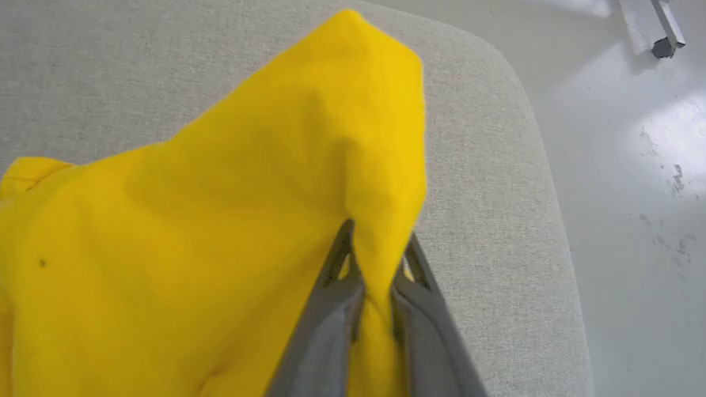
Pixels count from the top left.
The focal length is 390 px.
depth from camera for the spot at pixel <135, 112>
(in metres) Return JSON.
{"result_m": 0.225}
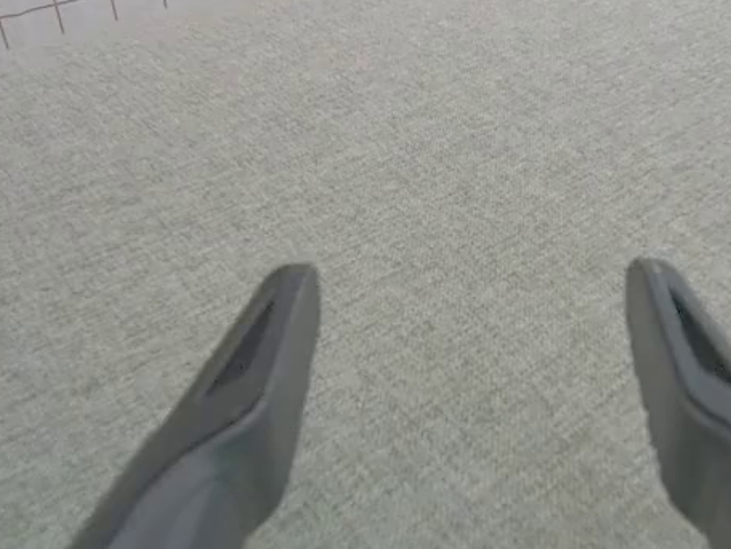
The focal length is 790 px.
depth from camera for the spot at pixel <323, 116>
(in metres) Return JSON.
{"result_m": 0.201}
